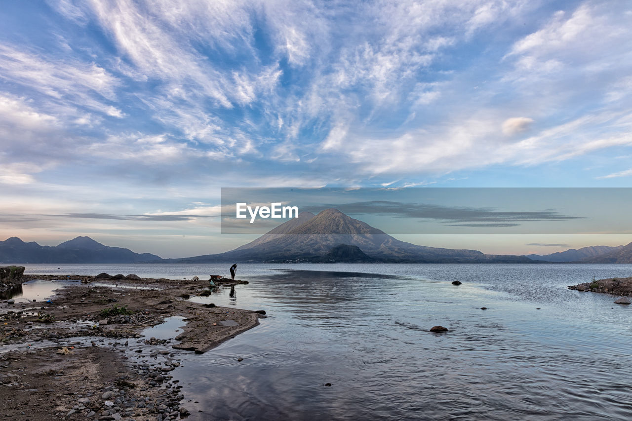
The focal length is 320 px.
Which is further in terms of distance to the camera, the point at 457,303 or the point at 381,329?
the point at 457,303

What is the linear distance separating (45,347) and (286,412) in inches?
589

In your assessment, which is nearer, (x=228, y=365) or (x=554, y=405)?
(x=554, y=405)

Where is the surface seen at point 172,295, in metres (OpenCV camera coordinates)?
(-20.64, 12.18, 46.12)

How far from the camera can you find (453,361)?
1725 cm

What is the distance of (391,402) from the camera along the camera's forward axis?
12.5 metres

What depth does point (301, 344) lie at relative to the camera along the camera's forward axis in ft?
67.2

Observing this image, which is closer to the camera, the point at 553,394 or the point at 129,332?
the point at 553,394

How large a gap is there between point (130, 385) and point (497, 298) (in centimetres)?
5102

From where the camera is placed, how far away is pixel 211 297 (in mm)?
46344

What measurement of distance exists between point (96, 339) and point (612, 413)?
1017 inches

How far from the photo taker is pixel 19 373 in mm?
13328

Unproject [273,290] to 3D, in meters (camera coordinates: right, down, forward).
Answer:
(-7.57, 14.43, 57.69)

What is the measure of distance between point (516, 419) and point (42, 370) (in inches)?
746

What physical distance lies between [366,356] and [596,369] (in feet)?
38.1

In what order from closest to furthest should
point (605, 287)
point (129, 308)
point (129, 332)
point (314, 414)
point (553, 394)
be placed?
point (314, 414)
point (553, 394)
point (129, 332)
point (129, 308)
point (605, 287)

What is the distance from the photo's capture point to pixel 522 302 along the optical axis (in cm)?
4397

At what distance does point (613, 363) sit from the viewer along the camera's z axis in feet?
56.7

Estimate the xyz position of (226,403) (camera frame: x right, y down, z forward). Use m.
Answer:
(-3.33, 7.19, 11.95)

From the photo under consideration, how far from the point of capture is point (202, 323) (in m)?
25.9

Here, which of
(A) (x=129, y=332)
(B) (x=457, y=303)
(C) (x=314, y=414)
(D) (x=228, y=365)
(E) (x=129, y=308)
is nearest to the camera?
(C) (x=314, y=414)

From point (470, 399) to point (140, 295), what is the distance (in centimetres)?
4575

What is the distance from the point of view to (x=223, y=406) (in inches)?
461
